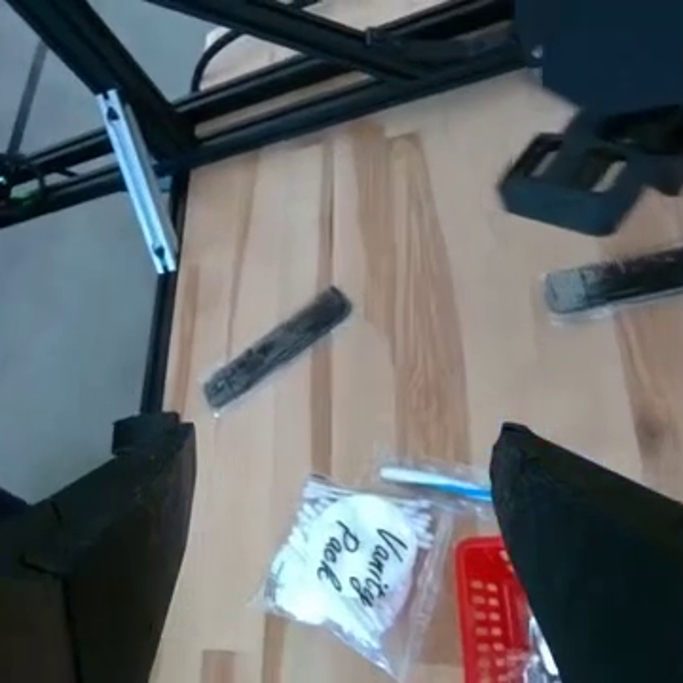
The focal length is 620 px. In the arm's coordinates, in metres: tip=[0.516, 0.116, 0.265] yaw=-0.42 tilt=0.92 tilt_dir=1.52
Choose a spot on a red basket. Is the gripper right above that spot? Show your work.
Red basket: pixel (494, 606)
Spot straight below the gripper: (523, 591)
Error right in the picture ≈ -0.015 m
Error up in the picture ≈ -0.008 m
Picture right, in the arm's axes = (cos(yaw), sin(yaw)) = (cos(-0.42), sin(-0.42)) = (0.913, -0.408)
Picture up, in the arm's axes = (-sin(yaw), cos(yaw)) = (0.408, 0.913)
Move = error right · picture right + error up · picture up = -0.015 · (0.913, -0.408) + (-0.008) · (0.408, 0.913) = (-0.017, -0.001) m
Goal = tip + move = (0.516, 0.116) + (-0.017, -0.001) = (0.499, 0.115) m
Distance to move = √((-0.017)² + (-0.001)²) = 0.017 m
Lined up (within 0.02 m)? 0.017 < 0.02, so yes
